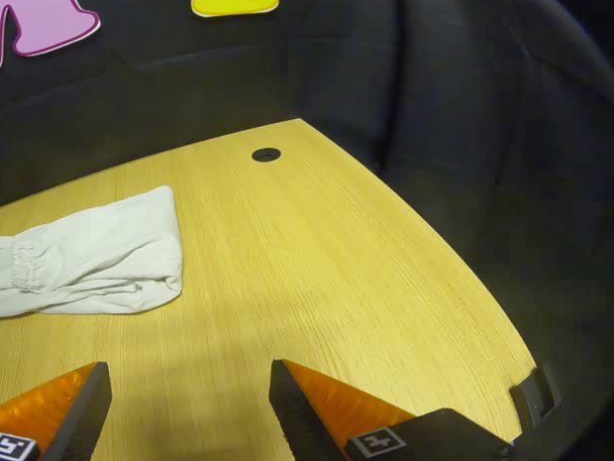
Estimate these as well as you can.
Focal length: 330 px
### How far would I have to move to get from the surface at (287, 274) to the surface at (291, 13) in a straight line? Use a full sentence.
The real-world distance between the surface at (287, 274) and the surface at (291, 13) is approximately 537 millimetres.

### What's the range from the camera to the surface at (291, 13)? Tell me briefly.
The scene depth at the surface at (291, 13) is 487 millimetres.

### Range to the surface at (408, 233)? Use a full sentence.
Measured from the camera, the surface at (408, 233) is 428 millimetres away.

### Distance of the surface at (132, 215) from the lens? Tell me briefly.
The depth of the surface at (132, 215) is 428 millimetres.

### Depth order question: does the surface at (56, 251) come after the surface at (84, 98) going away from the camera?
No

